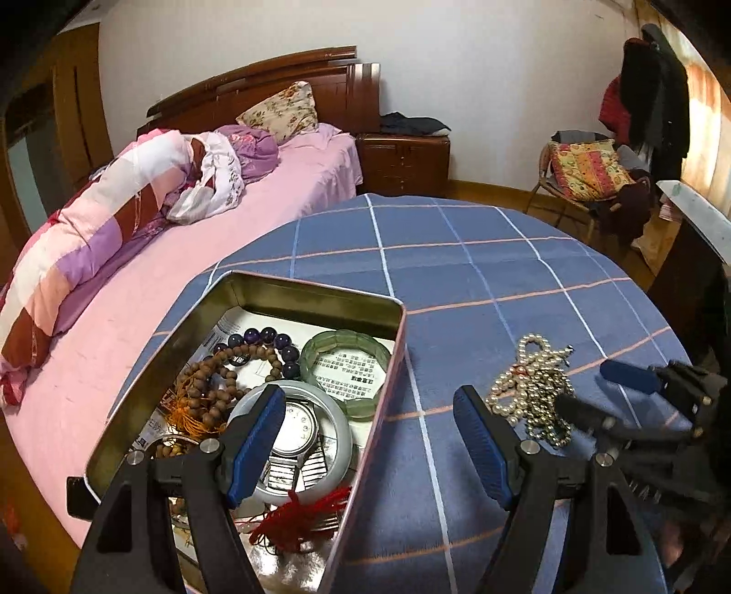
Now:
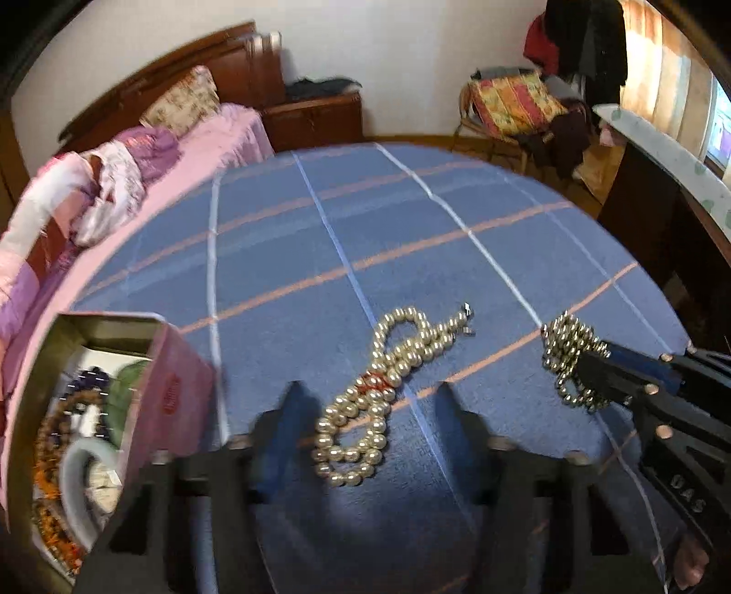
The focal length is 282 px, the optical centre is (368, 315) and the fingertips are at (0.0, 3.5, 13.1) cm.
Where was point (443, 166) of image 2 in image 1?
[547, 236]
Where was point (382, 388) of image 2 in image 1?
[525, 375]
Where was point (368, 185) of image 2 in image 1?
[497, 240]
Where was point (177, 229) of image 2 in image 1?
[342, 236]
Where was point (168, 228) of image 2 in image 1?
[327, 231]
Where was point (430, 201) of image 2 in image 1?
[539, 263]
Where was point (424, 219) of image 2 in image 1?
[536, 275]
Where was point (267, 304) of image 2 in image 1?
[439, 311]
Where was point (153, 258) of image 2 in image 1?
[320, 253]
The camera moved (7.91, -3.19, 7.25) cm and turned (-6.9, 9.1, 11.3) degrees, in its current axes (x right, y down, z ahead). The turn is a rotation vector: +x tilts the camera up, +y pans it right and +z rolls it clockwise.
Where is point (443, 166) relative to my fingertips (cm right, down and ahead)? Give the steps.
In image 1: (547, 236)
Lens distortion: too large to triangulate
Depth ≈ 24.7 cm
Right of the camera ≈ 7.6 cm
Down from the camera ≈ -14.9 cm
Offset = (right, down, depth) − fingertips = (7.6, -14.9, 24.7) − (0.0, 3.5, 13.1) = (7.6, -18.4, 11.6) cm
Is that point where the fingertips would close? no
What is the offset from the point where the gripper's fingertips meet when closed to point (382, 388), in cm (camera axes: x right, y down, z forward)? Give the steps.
In image 1: (525, 375)
Lens distortion: too large to triangulate
Depth ≈ 12.5 cm
Right of the camera = (x − centre x) × depth ÷ focal length = (382 − 368) × 12.5 ÷ 282 = 0.6 cm
Down from the camera = (y − centre y) × depth ÷ focal length = (388 − 315) × 12.5 ÷ 282 = 3.2 cm
Offset = (right, down, depth) − fingertips = (0.6, 3.2, 12.5) − (0.0, 3.5, 13.1) = (0.6, -0.3, -0.6) cm
Is that point where the fingertips would close? yes
